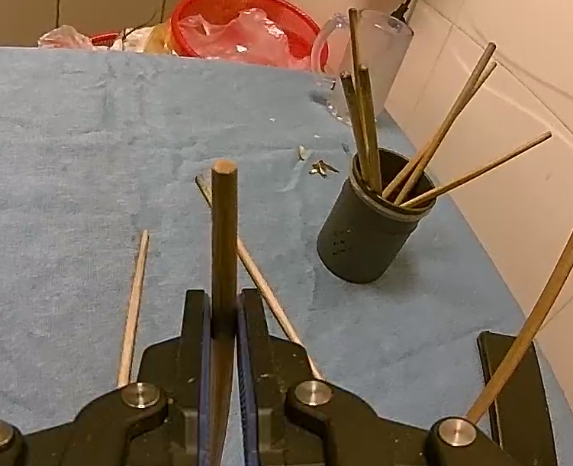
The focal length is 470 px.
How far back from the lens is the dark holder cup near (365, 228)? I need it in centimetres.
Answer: 39.1 centimetres.
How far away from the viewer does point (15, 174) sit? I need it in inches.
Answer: 15.1 inches.
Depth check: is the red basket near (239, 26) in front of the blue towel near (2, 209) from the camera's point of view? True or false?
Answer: False.
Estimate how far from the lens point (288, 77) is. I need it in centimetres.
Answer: 68.5 centimetres.
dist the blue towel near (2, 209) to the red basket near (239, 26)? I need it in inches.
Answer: 23.3 inches.
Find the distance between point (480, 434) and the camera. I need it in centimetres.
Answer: 7.1 centimetres.
